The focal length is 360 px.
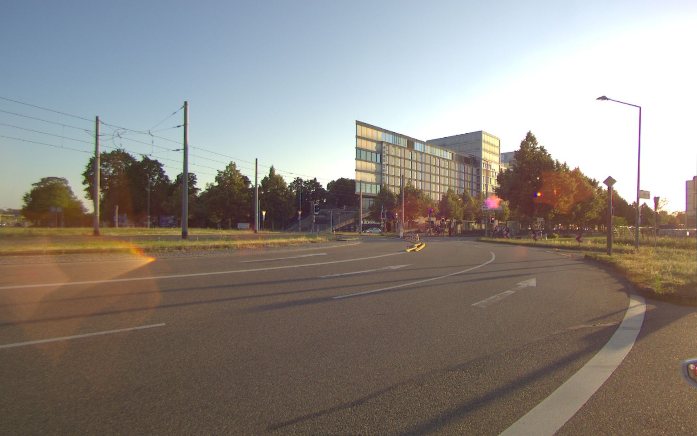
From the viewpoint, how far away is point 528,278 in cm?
1012

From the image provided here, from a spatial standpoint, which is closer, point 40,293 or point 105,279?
point 40,293

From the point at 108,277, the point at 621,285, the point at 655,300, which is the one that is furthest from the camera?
the point at 621,285

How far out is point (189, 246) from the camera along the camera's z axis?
15.0m

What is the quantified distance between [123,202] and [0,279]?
266 ft

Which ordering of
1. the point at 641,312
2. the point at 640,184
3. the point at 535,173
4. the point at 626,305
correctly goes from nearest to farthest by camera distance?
the point at 641,312 < the point at 626,305 < the point at 640,184 < the point at 535,173

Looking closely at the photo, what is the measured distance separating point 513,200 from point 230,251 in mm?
45876

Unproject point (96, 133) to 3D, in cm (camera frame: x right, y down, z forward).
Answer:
(-1910, -627, 2677)

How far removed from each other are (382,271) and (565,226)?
68.8 meters

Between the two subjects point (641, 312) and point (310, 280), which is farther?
point (310, 280)

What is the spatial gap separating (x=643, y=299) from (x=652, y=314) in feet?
5.52

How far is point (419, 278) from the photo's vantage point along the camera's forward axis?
9.59 meters

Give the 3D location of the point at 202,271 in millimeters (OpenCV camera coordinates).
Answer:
(-4073, 1338, 9784)

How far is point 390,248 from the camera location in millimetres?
19624

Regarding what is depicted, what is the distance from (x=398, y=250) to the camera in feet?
59.8

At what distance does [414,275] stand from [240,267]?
5123mm

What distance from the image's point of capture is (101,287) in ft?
24.3

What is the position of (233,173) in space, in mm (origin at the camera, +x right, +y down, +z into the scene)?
(-23004, -8746, 69759)

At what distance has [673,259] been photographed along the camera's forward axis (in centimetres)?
1476

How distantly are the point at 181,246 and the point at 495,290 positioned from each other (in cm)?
1243

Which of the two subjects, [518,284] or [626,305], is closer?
[626,305]

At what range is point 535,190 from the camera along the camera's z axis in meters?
49.0

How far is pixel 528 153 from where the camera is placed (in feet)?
171
